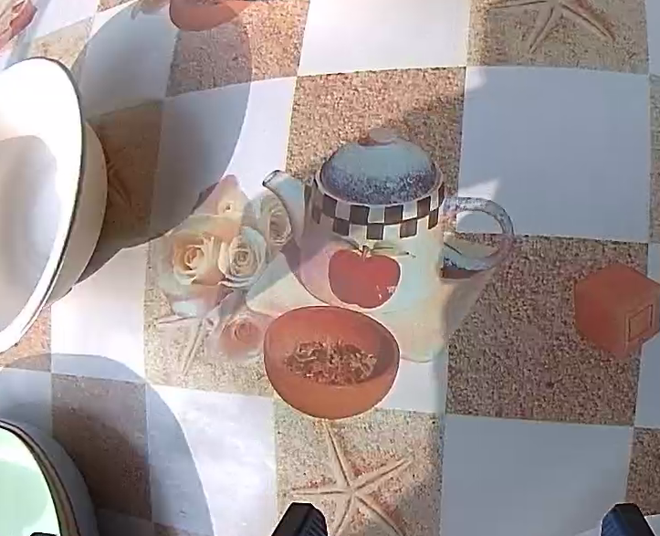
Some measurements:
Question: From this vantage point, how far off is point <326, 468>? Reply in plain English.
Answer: Looks like 7.8 inches.

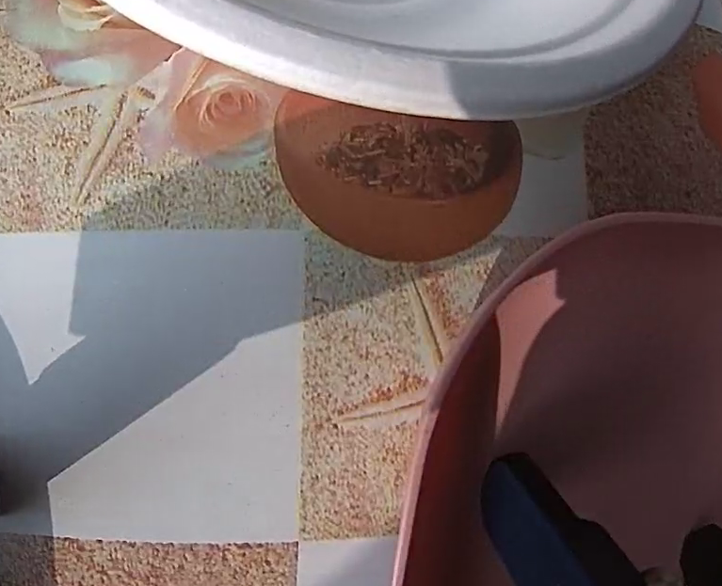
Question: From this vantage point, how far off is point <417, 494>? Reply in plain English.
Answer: Looks like 4.4 inches.

